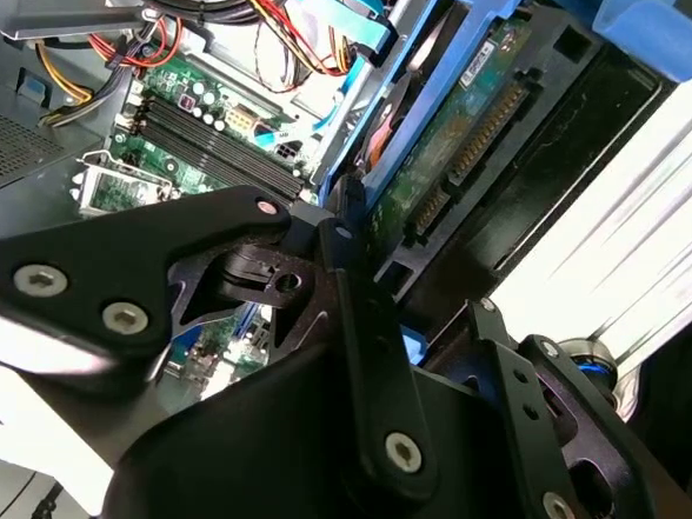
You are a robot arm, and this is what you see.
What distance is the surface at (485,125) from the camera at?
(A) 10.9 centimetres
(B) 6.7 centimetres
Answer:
(A)
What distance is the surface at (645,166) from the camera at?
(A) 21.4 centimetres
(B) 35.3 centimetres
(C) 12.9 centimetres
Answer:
(B)
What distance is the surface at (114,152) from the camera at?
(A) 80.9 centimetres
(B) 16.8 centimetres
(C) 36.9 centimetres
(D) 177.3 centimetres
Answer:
(C)
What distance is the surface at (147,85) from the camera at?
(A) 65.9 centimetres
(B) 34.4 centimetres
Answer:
(B)
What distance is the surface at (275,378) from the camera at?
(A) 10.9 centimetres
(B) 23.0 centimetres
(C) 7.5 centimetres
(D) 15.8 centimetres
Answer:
(C)
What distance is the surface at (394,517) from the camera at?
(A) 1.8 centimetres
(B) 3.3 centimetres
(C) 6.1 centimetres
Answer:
(C)
